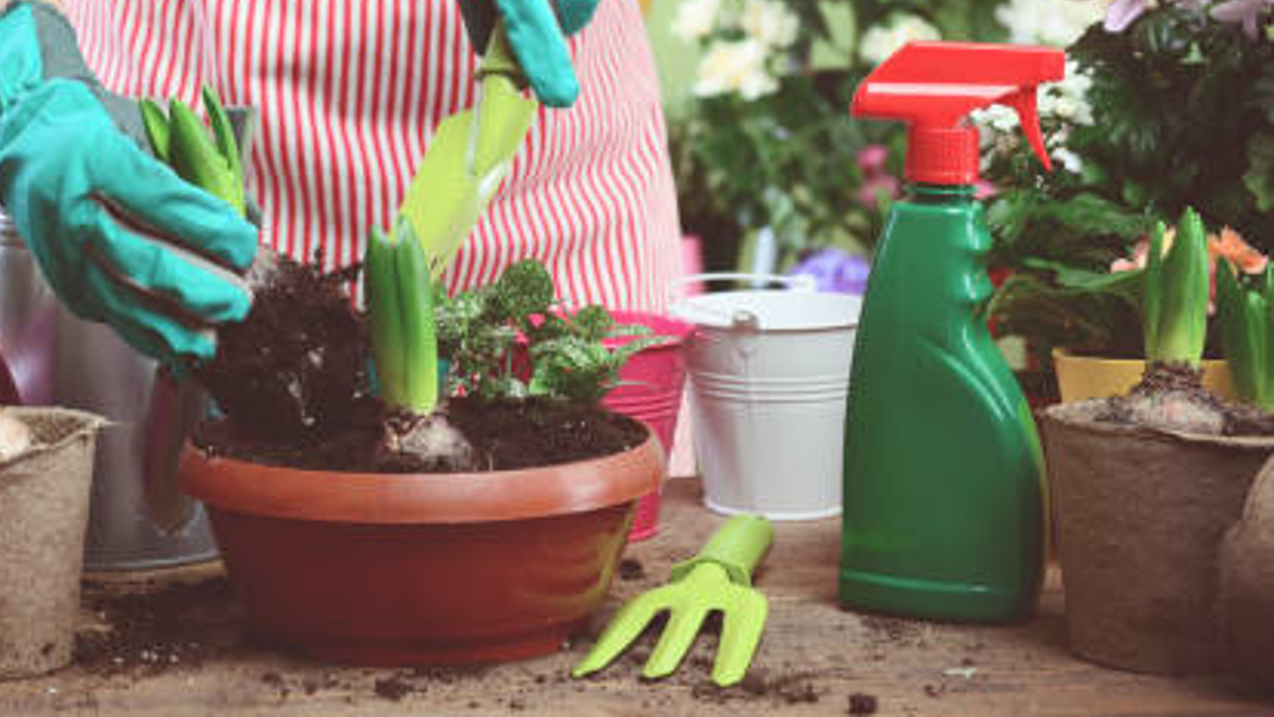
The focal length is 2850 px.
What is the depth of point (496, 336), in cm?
132.3
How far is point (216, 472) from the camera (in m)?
1.243
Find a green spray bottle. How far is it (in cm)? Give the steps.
Position in the image: (940, 361)
Edge pixels: (940, 620), (946, 47)
Apparent size = √((946 − 940)² + (620 − 47)²) = 573 px
True size ≈ 26.4 cm
Distance from the camera = focal length × true size / apparent size = 2850 × 26.4 / 573 = 131.3 cm
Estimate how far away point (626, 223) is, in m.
1.823
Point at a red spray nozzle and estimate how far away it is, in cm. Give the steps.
Position in the image: (955, 96)
Edge pixels: (850, 112), (1063, 75)
Apparent size = √((1063 − 850)² + (112 − 75)²) = 216 px
True size ≈ 10.0 cm
Distance from the camera = focal length × true size / apparent size = 2850 × 10.0 / 216 = 131.9 cm
